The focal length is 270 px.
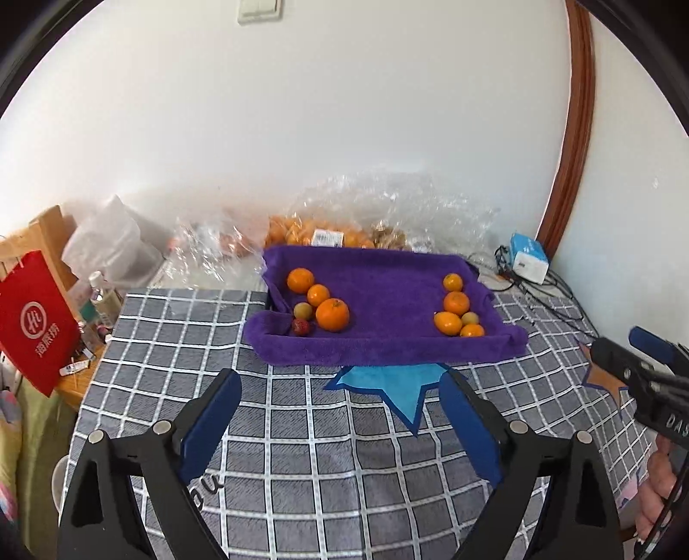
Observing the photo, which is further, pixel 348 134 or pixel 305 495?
pixel 348 134

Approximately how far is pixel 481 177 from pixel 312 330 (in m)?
0.537

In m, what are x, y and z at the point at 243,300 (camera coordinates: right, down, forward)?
(-0.141, 0.001, 0.365)

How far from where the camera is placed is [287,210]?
0.483 meters

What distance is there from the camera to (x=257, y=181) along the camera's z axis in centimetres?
50.8

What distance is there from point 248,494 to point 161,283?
0.329 metres

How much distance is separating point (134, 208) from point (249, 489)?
67.5cm

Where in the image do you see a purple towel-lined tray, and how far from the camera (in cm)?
(387, 301), 39.3 cm

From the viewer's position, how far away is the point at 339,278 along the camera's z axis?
42.7 centimetres

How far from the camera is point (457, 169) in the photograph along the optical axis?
1.686 feet

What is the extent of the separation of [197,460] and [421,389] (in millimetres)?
267

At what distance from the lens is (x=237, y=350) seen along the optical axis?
29.6cm

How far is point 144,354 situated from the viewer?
0.886ft

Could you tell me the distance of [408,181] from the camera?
0.513m

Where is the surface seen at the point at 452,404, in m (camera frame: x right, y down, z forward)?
(0.046, 0.043, 0.096)

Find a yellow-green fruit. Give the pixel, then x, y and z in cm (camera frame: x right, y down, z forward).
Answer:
[302,309], at (-4.9, 1.3, 33.6)

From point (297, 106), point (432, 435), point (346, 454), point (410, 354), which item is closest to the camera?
point (346, 454)

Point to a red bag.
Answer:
[32, 318]

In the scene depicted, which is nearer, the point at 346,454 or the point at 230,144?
the point at 346,454

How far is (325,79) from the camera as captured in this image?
1.275 feet
